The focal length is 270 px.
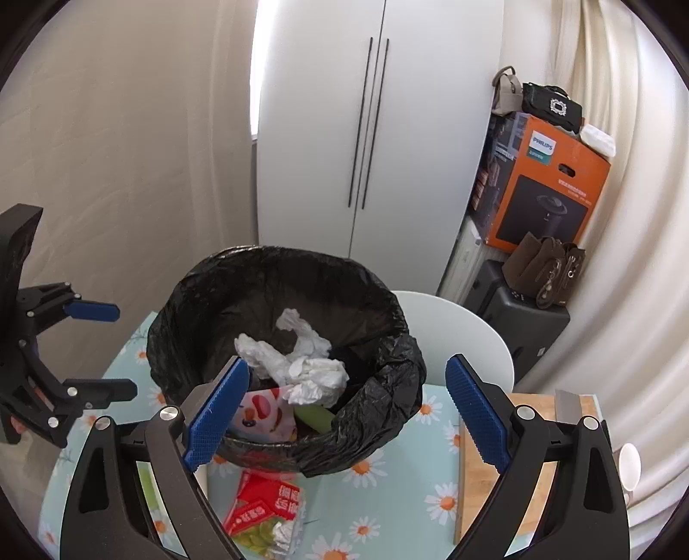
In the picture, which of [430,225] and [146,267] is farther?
[430,225]

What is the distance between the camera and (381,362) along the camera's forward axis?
21.0cm

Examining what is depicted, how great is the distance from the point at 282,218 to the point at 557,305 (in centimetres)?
129.6

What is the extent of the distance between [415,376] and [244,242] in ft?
4.019

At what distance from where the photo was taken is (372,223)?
1218 millimetres

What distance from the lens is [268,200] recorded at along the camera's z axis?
123.6 centimetres

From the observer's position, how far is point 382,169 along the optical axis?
1.052m

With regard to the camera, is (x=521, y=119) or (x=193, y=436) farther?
(x=521, y=119)

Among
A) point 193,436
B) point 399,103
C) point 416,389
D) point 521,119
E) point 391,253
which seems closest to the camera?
point 193,436

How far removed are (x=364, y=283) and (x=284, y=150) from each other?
102.2 cm

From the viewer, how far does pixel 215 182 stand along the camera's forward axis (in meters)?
0.857

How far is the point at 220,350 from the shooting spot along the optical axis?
1.085ft

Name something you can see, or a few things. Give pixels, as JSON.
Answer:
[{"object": "red snack packet", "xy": [267, 512]}, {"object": "black bag", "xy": [283, 357]}, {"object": "wooden cutting board", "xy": [486, 469]}]

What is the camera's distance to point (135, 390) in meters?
0.124

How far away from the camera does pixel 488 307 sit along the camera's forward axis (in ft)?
2.879

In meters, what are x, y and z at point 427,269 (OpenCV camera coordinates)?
(0.432, -0.089, 1.310)

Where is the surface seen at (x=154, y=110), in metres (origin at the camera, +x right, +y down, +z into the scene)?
(-0.499, -0.465, 0.445)

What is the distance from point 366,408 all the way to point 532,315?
2.852ft
